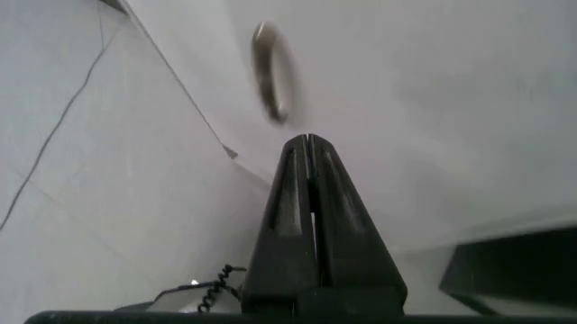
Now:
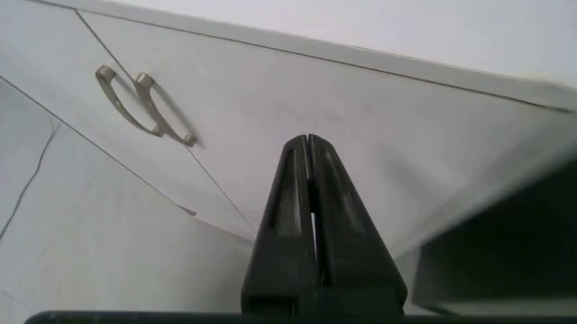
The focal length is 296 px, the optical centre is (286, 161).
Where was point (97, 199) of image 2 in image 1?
[139, 124]
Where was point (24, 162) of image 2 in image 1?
[72, 74]
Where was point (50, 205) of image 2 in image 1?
[93, 121]
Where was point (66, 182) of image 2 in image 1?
[110, 101]
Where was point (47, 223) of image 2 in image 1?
[88, 138]
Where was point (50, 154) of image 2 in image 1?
[98, 70]
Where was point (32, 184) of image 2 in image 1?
[77, 97]
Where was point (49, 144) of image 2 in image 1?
[97, 60]
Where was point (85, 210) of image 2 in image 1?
[126, 132]
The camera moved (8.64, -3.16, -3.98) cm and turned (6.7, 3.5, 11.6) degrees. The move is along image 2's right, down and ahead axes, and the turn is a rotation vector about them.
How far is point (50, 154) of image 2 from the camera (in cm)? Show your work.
In image 1: (98, 70)
Lens distortion: small
Without the rotation = (98, 70) rotated by (-6.7, -3.5, -11.6) degrees = (65, 145)
Disparity in x = 65 - 50 = 15 px
Pixels from centre = 65 - 286 = -221 px
Depth = (focal length * move right - pixels from centre * move ahead) / disparity = (296 * 8.64 - (-221) * (-3.98)) / 15 = (2557.44 - 879.58) / 15 = 1677.86 / 15 = 111.9 cm
